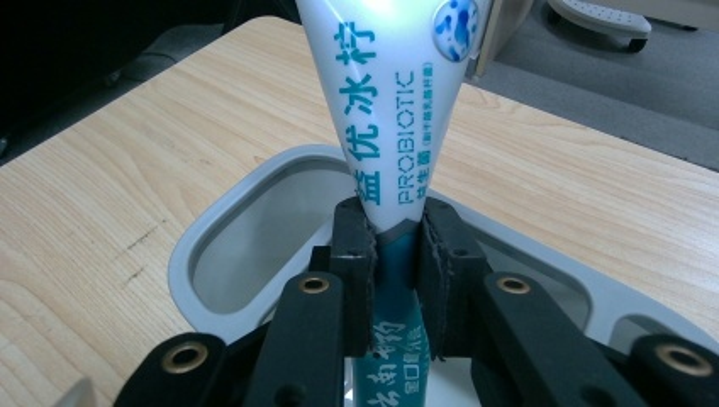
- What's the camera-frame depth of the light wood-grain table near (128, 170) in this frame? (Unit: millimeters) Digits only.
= 287
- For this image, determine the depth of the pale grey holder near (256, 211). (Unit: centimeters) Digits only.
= 13.8
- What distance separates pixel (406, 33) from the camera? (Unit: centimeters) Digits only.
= 6.5
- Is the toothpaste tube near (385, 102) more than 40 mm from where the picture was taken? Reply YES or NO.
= YES
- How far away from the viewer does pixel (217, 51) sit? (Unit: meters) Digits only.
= 0.391
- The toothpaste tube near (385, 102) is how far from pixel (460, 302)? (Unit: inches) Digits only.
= 1.7
